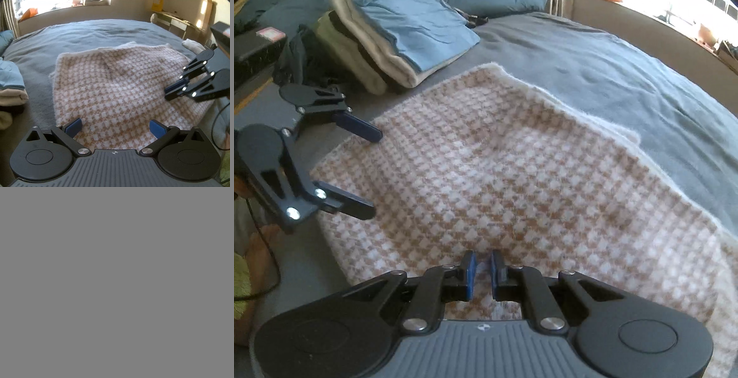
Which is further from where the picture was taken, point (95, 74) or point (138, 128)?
point (95, 74)

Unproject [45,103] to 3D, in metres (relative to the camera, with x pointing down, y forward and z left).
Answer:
(0.018, 0.192, 0.147)

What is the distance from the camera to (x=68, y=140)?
0.070m

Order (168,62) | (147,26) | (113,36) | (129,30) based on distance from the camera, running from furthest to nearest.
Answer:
1. (147,26)
2. (129,30)
3. (113,36)
4. (168,62)

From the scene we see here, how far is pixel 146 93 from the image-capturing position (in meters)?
0.188

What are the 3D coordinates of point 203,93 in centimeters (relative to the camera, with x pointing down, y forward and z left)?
(-0.1, 12.5, -13.7)

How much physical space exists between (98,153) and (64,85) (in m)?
0.157

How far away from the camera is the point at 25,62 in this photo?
0.290m

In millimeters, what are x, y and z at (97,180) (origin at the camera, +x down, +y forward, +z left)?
(41, 39, 9)

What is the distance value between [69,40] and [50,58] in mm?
160

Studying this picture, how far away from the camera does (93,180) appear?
3.9 centimetres

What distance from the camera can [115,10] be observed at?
1.274m

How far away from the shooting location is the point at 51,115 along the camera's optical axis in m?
0.177

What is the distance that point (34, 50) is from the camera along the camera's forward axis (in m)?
0.349

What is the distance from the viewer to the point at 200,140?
0.064 metres

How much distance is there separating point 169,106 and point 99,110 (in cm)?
12.9

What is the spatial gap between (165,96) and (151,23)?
108.0cm

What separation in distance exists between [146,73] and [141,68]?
1.7cm

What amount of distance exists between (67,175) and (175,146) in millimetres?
70

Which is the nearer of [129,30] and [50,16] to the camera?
[129,30]

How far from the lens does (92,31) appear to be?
0.505 metres

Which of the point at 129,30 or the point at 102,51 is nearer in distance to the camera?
the point at 102,51

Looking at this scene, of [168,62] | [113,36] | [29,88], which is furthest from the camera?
[113,36]
